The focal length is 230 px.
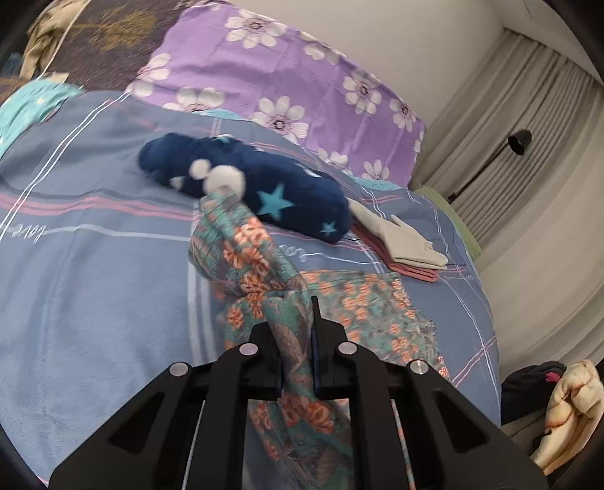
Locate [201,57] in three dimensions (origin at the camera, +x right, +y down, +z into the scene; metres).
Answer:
(-0.355, -0.679, 0.571)

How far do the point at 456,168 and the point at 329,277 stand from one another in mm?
1449

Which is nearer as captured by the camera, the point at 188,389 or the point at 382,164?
the point at 188,389

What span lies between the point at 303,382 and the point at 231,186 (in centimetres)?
28.6

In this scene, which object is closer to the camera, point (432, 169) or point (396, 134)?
point (396, 134)

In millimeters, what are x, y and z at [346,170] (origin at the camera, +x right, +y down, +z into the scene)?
(206, -331, 976)

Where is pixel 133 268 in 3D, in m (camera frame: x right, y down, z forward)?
(-0.156, 0.021, 0.178)

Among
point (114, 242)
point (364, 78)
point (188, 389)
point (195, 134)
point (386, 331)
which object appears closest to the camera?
point (188, 389)

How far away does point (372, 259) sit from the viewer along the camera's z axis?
417mm

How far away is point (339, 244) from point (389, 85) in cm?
118.7

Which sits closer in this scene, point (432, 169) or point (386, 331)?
point (386, 331)

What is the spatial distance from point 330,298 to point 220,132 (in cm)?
49.1

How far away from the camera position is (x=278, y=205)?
333 mm

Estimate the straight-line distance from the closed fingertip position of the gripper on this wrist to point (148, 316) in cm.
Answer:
13.1

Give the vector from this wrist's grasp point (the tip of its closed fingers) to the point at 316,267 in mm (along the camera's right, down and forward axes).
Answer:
(22, -7, 173)

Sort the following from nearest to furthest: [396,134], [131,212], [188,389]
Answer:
[188,389] → [131,212] → [396,134]

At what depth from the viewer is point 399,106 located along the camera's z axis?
102.3 centimetres

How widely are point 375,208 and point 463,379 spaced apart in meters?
0.619

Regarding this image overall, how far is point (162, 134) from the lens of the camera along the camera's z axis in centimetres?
41.2

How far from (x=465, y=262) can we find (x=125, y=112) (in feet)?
4.253

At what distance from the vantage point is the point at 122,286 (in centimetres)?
16.0

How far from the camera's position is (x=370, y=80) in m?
0.893

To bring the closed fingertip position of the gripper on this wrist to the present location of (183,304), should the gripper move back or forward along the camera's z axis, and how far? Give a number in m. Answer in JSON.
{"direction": "forward", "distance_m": 0.053}

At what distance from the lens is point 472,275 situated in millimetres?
789

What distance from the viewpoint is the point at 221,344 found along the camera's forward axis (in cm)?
18.0

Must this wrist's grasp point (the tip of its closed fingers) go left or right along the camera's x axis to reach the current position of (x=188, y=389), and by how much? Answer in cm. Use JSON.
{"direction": "left", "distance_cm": 3.5}

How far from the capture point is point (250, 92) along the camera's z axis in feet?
2.339
